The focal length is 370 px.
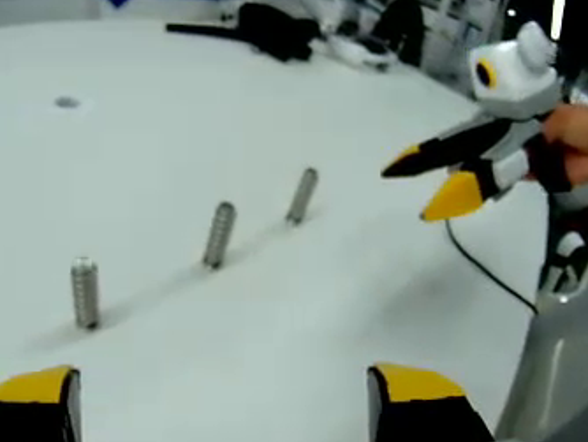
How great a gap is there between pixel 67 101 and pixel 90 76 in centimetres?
11.4

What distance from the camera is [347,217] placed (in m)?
0.405

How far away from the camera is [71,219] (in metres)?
0.267

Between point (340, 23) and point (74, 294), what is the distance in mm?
2665

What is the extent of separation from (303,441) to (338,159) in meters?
0.389

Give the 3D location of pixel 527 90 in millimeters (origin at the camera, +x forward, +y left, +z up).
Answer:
(248, -196, 98)

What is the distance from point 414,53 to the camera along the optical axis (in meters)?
2.021

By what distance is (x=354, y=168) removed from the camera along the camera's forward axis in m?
0.509

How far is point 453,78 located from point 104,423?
335.6 cm

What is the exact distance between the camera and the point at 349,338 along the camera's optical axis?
10.74 inches

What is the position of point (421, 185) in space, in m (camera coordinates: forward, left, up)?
(0.540, -0.194, 0.050)

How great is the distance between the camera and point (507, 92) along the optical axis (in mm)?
259

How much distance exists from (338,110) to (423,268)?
0.419m

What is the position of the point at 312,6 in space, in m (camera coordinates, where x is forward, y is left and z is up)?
(2.361, -0.194, 1.516)

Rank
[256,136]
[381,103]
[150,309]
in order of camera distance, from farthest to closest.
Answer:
[381,103], [256,136], [150,309]

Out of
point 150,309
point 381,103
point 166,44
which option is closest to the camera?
point 150,309

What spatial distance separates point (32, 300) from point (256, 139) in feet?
1.142

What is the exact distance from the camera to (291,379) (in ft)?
0.757

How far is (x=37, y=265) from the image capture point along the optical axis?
222 mm

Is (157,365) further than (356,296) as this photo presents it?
No

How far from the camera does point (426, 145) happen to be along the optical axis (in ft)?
1.047

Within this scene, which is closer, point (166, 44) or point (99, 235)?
point (99, 235)

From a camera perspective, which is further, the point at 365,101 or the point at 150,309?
the point at 365,101
